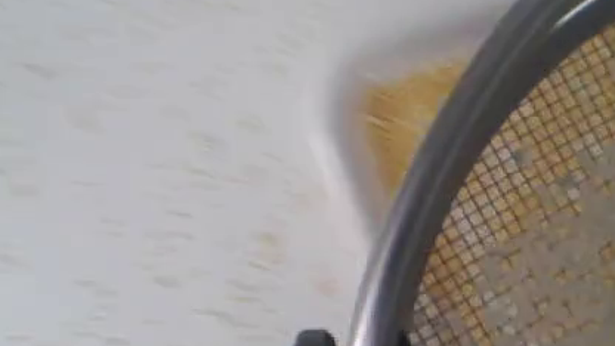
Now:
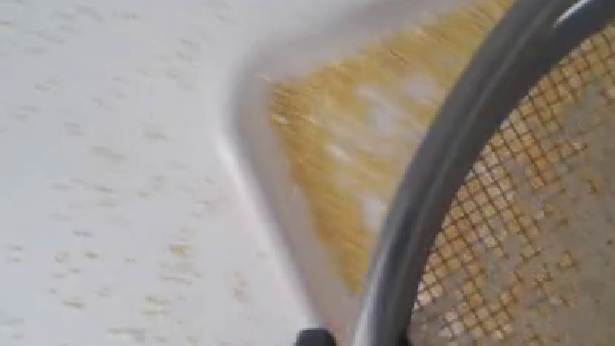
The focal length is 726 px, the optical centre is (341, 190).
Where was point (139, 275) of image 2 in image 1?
[229, 260]
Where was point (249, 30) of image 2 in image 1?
[350, 32]
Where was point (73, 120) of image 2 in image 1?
[177, 106]
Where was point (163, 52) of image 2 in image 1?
[267, 48]
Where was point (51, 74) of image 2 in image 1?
[160, 62]
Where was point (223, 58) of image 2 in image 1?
[325, 57]
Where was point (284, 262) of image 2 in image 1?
[371, 256]
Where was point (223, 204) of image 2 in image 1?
[314, 197]
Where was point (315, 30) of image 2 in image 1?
[415, 36]
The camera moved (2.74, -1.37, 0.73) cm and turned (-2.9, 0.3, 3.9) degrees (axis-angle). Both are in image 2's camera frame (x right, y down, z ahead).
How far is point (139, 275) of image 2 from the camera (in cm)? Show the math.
In image 1: (229, 260)
Lens distortion: small
With the camera's turn undone = (229, 260) rotated by (2.9, -0.3, -3.9) degrees = (229, 231)
Shift in x = 229 - 139 = 90 px
Pixels from centre = 229 - 341 = -112 px
Depth = (focal length × move right - pixels from centre × move ahead) / shift = (726 × 2.74 - (-112) × 0.73) / 90 = (1989.24 - (-81.76)) / 90 = 2071 / 90 = 23.0 cm
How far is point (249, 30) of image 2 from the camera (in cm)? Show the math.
In image 1: (350, 32)
Lens distortion: small
With the camera's turn undone = (350, 32) rotated by (2.9, -0.3, -3.9) degrees = (334, -7)
Shift in x = 334 - 249 = 85 px
Pixels from centre = 334 - 341 = -7 px
Depth = (focal length × move right - pixels from centre × move ahead) / shift = (726 × 2.74 - (-7) × 0.73) / 85 = (1989.24 - (-5.11)) / 85 = 1994.35 / 85 = 23.5 cm
